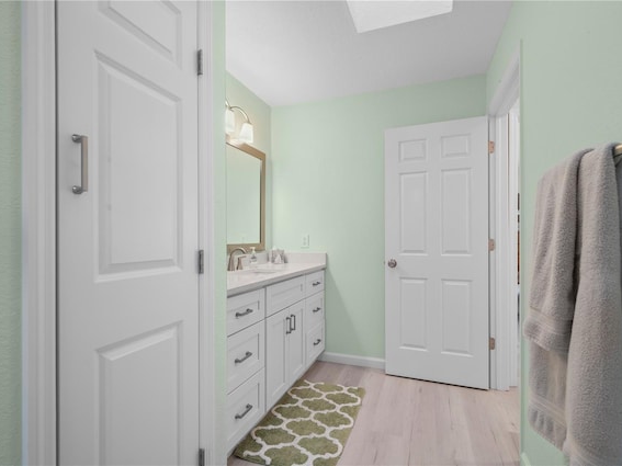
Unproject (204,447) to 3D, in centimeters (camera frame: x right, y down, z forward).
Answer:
(-42, 85, 124)

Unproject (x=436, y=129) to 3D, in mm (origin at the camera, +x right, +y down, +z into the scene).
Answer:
(976, -802, 2339)

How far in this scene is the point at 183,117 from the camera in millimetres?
1165

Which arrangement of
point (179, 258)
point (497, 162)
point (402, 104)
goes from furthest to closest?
point (402, 104)
point (497, 162)
point (179, 258)

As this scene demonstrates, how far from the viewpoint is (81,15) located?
2.75 ft

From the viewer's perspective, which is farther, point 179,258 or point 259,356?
point 259,356

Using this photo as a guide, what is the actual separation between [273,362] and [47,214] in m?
1.48

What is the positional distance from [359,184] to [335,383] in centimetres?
164

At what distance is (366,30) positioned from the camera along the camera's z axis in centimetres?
185

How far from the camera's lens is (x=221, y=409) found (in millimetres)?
1337

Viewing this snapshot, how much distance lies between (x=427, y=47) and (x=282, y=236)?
1913 mm

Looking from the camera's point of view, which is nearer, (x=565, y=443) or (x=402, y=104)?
(x=565, y=443)

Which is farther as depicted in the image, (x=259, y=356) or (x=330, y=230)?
(x=330, y=230)

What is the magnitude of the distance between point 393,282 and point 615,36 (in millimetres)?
1961

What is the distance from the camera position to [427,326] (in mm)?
2366

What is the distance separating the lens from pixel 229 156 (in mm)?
2390

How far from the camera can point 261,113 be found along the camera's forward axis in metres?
2.87

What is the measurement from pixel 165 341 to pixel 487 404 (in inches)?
82.0

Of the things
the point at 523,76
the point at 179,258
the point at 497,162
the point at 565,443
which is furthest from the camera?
the point at 497,162

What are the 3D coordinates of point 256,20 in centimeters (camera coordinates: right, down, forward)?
(-31, -123, 179)

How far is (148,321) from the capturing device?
40.2 inches

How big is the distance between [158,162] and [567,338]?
127 cm

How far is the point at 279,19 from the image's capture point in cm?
178
